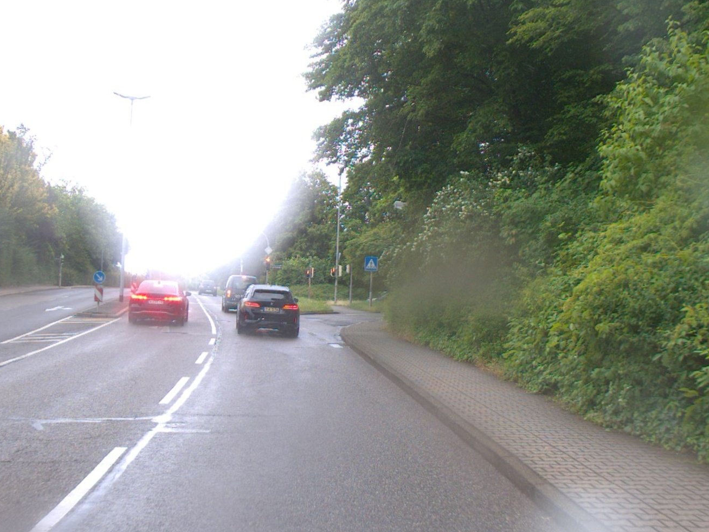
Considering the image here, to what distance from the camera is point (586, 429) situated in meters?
9.02

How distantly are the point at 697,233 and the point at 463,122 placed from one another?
19660mm

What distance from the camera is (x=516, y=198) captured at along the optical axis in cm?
2062

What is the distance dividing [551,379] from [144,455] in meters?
5.76

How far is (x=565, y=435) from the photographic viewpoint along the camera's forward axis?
336 inches

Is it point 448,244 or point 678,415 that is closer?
point 678,415

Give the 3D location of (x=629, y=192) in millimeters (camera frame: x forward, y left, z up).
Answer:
(11904, -3697, 935)

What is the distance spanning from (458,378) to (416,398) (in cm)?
199

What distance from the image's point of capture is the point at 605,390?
9997mm

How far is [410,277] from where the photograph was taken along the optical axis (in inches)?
1225

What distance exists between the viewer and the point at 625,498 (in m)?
6.06

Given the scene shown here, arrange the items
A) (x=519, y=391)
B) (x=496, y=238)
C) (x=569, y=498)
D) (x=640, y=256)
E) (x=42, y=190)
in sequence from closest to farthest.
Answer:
(x=569, y=498) < (x=640, y=256) < (x=519, y=391) < (x=496, y=238) < (x=42, y=190)

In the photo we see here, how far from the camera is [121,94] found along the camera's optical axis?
45.7 m

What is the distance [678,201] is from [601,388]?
2.29m

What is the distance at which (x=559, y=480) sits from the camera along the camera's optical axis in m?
6.63

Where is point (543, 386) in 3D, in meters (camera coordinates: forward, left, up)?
(12.00, -2.59, -1.57)

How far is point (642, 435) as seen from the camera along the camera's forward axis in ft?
28.3

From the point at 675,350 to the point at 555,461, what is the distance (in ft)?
5.91

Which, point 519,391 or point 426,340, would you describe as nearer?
point 519,391

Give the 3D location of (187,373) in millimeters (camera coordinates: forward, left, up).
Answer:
(14838, 2843, -1746)

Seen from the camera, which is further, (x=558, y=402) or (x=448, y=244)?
(x=448, y=244)

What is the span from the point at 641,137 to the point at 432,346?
974 centimetres

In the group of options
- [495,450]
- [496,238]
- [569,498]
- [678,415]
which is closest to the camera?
[569,498]
